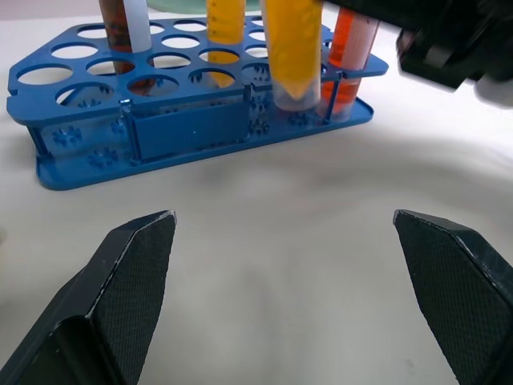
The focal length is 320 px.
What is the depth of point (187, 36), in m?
0.246
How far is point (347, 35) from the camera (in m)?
0.219
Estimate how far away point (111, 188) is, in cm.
17.7
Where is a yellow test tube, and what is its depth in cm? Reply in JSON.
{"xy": [291, 22], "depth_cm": 15.2}
